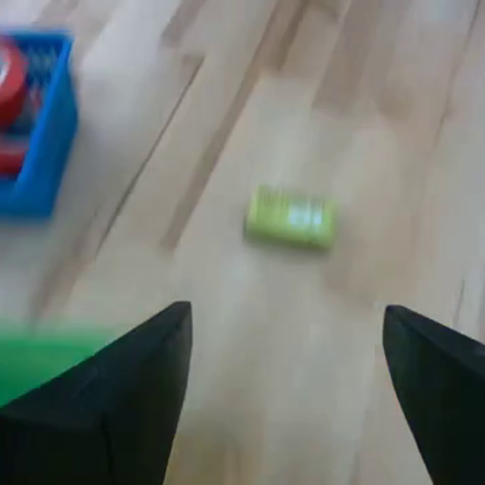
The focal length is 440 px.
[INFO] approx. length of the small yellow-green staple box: 5.1cm
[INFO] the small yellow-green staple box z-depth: 24.9cm
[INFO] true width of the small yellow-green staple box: 3.1cm
